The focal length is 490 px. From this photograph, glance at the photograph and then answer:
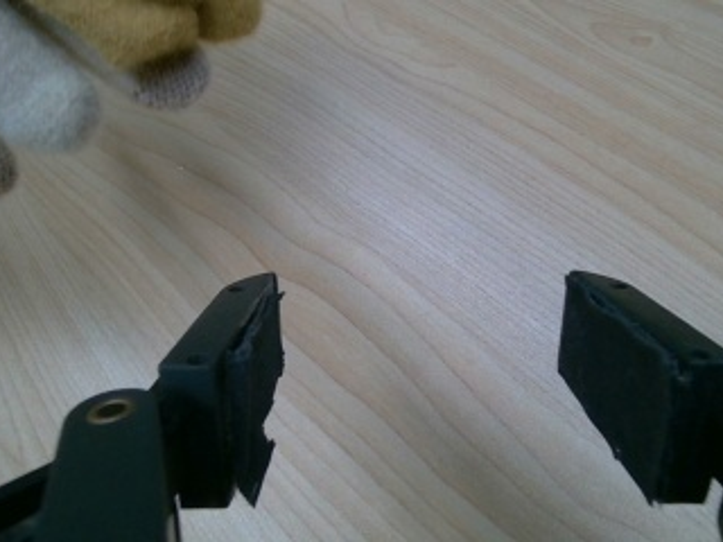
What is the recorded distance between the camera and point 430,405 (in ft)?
0.528

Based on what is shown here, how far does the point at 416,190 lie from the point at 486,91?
0.061 meters

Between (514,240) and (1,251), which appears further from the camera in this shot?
(1,251)

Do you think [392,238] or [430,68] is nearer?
[392,238]

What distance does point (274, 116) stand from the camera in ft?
0.755

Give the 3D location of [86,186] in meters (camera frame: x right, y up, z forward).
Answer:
(-0.125, 0.039, 0.228)

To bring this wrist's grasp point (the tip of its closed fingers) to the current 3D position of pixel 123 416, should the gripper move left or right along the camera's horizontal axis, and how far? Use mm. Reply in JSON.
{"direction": "left", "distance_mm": 44}

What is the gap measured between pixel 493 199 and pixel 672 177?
6.9cm

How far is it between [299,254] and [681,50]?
0.627 feet

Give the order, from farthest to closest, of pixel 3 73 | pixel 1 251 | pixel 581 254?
pixel 1 251
pixel 581 254
pixel 3 73

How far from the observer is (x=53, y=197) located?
228 millimetres

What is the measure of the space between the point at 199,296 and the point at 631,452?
6.21 inches

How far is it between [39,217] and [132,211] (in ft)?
0.146

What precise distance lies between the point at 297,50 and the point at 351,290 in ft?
0.454

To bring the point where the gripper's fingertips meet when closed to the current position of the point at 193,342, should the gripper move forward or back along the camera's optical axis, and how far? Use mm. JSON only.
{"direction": "back", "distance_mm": 37}

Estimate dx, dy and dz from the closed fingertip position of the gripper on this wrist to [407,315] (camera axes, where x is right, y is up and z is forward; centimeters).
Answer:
(0.4, -0.9, 6.4)

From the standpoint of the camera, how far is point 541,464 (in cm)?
14.8

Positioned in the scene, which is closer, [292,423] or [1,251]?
[292,423]

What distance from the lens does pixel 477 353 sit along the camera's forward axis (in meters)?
0.166

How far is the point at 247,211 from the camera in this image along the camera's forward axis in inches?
8.17

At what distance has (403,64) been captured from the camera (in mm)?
233

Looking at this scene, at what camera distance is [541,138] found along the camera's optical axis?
0.202 metres

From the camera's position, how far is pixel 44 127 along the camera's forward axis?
0.385 feet

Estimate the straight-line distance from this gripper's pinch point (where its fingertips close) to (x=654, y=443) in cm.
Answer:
5.5

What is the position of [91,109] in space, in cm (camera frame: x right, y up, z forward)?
(-6.6, 4.0, 12.2)

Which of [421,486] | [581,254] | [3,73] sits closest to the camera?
[3,73]

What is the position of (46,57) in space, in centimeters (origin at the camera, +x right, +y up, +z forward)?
(-7.5, 5.1, 11.9)
